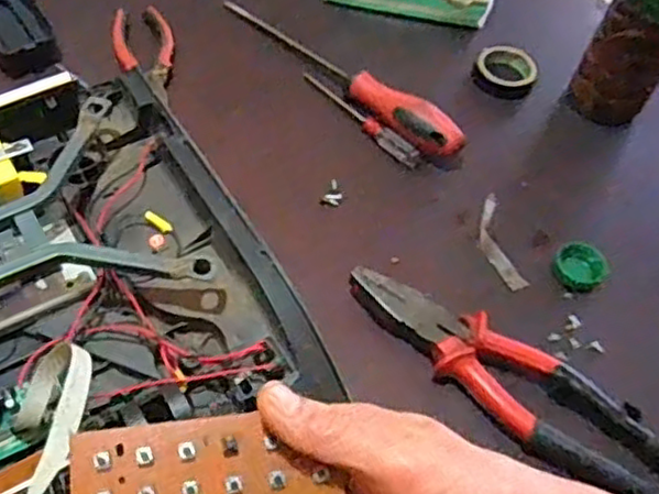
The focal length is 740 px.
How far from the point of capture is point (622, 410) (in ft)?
1.512

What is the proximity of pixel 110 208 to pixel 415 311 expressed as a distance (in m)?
0.206

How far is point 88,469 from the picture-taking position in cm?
29.8

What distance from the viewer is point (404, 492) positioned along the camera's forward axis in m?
0.286

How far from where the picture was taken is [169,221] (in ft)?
1.512

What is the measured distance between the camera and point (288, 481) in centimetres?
30.9

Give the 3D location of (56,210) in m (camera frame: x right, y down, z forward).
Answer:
(-0.183, -0.024, 0.476)

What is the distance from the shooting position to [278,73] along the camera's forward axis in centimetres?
61.1

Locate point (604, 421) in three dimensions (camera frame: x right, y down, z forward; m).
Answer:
(0.160, 0.103, 0.466)

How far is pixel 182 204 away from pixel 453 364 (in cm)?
19.6

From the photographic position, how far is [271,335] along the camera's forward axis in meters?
0.422

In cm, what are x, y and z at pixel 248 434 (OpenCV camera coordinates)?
(-3.5, 7.9, 31.2)

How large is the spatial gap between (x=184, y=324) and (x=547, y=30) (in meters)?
0.537

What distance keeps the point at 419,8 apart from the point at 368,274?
0.981ft

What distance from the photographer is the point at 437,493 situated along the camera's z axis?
0.938 feet

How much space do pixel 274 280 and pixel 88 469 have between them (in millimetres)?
163

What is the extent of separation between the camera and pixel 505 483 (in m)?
0.301
